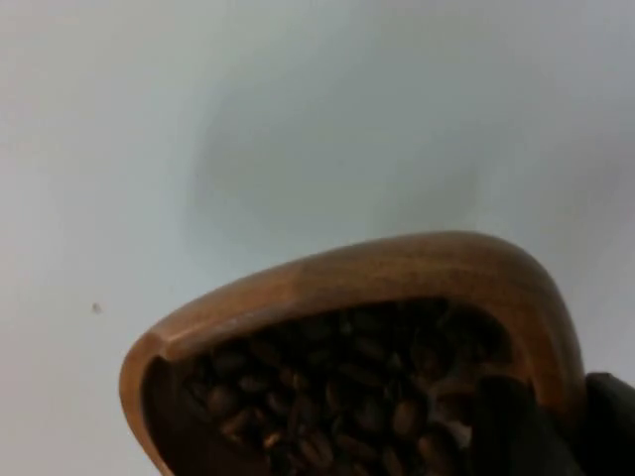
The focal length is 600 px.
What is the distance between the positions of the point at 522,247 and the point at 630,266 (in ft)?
0.121

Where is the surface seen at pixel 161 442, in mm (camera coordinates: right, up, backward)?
(-31, -38, -122)

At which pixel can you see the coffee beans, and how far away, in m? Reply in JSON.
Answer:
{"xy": [337, 398], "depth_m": 0.121}

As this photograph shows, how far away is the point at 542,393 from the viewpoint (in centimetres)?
10.2

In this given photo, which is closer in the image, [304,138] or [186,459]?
[186,459]

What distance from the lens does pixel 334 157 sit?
20.7 cm

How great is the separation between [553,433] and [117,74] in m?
0.176

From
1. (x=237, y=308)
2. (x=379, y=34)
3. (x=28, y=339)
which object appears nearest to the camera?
(x=237, y=308)

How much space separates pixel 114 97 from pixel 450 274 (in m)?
0.153

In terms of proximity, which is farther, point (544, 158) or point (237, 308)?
point (544, 158)

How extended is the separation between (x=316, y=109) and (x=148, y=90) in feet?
0.187

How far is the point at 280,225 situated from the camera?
212 millimetres

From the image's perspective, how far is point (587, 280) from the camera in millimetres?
210

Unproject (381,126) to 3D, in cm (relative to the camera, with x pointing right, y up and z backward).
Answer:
(2.2, 4.4, -20.5)

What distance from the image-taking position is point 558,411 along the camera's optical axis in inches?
4.08

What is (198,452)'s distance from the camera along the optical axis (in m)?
0.126

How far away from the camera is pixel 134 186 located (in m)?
0.212

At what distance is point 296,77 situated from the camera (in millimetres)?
203
